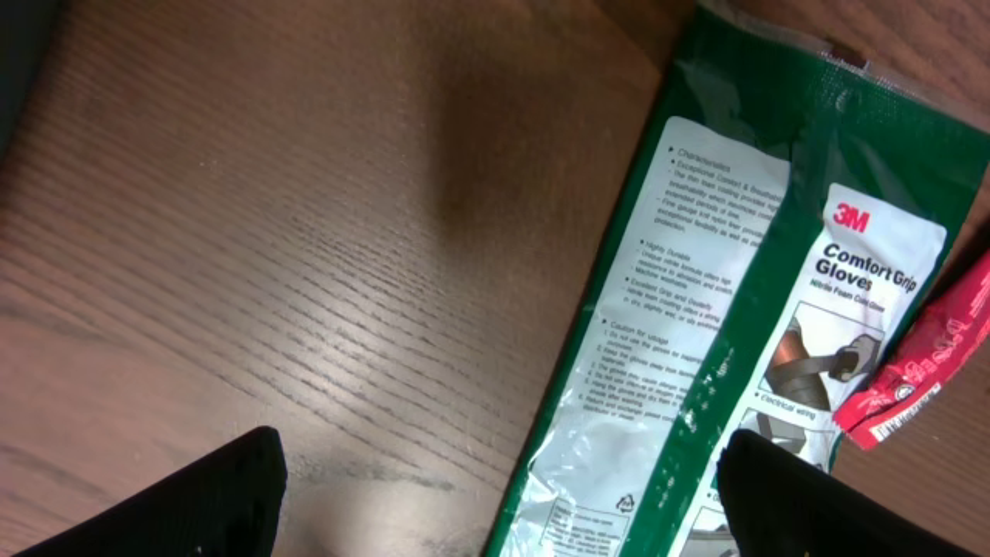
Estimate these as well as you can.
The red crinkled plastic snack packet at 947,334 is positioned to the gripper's right.
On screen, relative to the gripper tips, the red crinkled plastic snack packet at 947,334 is higher.
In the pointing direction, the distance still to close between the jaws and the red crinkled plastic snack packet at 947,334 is 4 in.
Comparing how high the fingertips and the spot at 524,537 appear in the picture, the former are higher.
